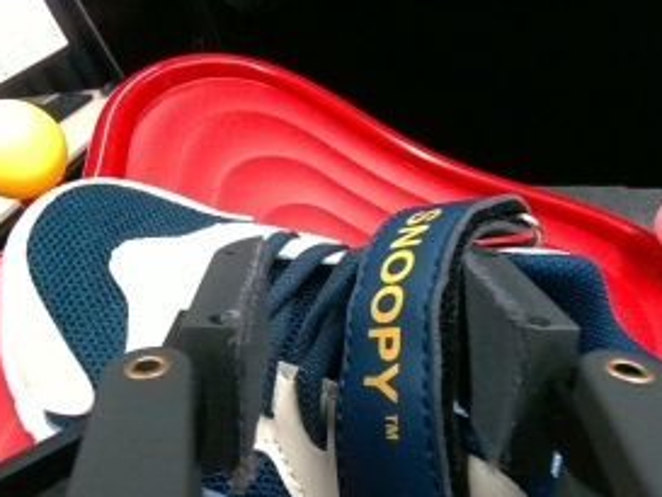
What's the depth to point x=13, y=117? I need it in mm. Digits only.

158

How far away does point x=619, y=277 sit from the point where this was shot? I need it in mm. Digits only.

257

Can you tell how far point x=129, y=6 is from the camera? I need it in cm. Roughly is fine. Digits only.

163

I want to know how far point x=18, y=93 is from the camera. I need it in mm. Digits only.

1557

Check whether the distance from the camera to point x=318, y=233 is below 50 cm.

yes

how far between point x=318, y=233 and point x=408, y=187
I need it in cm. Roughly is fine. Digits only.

6

